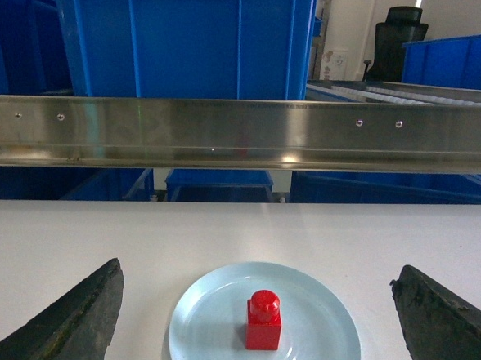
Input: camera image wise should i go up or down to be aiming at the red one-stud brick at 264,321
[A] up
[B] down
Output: B
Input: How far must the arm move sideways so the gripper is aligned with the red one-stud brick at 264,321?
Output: right 2 cm
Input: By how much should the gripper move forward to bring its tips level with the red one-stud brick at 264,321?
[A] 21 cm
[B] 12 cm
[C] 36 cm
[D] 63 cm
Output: B
